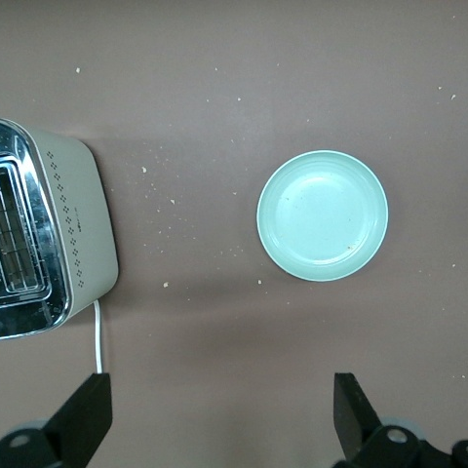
Does the robot need to move its hand up or down, as its camera sees things, to point at the toaster?
up

How far forward is the toaster, measured from the fingertips along where the gripper points in cm? A rough figure will do. Just the number.
28

Q: lateral offset of the toaster from the end effector's fingertips. [cm] A rough figure will do. Just the number. Count right as positive.
-25

